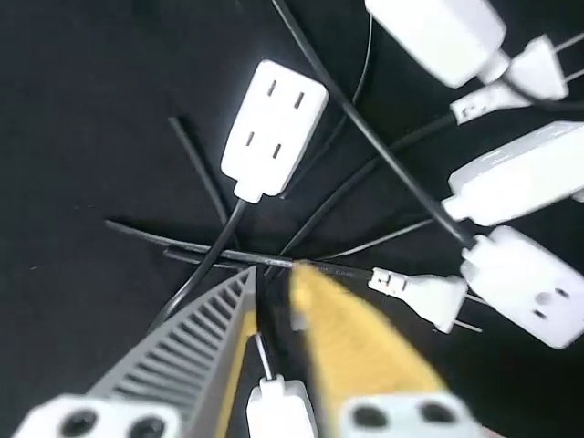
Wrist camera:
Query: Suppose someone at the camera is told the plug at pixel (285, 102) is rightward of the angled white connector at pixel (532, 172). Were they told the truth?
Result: No
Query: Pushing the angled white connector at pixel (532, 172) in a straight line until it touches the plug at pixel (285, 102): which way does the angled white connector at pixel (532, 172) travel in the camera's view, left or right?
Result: Left
